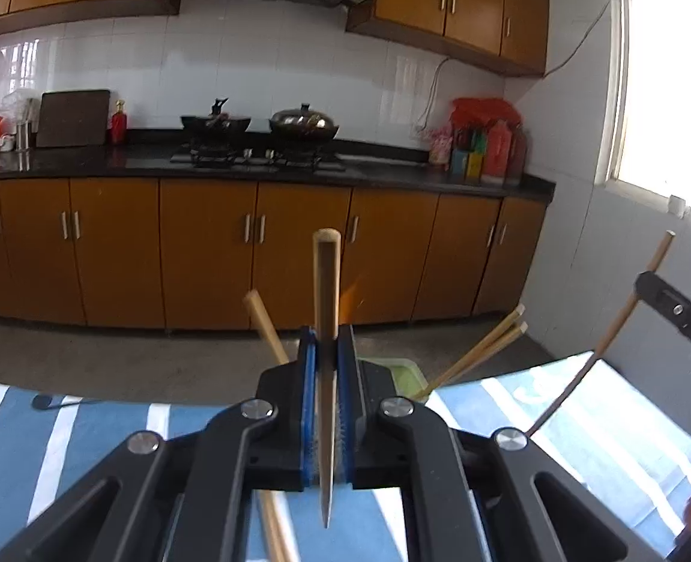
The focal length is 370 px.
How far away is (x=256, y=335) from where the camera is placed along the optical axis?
5.441 feet

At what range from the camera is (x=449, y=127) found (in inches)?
77.52

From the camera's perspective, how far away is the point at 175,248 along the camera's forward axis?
1.32 metres

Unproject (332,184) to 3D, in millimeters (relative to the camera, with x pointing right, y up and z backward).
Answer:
(-48, 377, -1402)

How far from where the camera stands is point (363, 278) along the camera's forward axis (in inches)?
64.78

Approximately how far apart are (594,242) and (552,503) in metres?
1.92

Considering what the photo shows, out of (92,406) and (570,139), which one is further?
(570,139)

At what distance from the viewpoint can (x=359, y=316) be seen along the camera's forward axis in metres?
1.74

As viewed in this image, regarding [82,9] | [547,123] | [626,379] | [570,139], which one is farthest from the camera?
[547,123]

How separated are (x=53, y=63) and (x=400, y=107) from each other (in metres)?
1.96

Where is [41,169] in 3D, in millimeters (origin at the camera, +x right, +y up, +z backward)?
(-1169, 403, -1013)

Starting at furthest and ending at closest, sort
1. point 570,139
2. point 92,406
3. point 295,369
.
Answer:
1. point 570,139
2. point 92,406
3. point 295,369

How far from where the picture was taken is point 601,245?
1494mm

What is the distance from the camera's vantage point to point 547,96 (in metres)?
1.70

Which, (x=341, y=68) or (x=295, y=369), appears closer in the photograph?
(x=295, y=369)

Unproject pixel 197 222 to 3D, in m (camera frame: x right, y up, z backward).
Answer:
(-0.560, 0.215, -1.304)

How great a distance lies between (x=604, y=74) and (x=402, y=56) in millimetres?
1134

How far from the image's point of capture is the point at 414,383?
368mm

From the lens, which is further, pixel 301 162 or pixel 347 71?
pixel 347 71

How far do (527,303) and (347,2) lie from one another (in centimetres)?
193.1

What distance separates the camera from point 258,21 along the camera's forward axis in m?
1.47

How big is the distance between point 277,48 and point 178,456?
1.95 m

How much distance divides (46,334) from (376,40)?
7.365 feet
